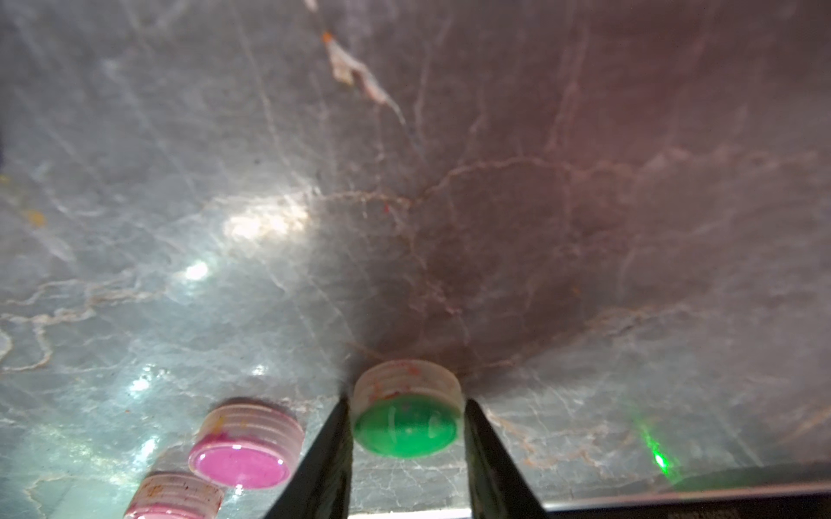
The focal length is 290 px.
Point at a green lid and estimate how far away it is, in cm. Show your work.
Position in the image: (408, 426)
Endpoints: (357, 419), (457, 433)
Size in pixels = √((457 − 357)² + (433 − 419)²) = 101 px
True size ≈ 2.9 cm
Distance = focal length × true size / size in pixels = 290 × 2.9 / 101 = 8.3 cm
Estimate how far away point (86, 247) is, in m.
0.062
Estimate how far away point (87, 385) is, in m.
0.088
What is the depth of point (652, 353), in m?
0.086
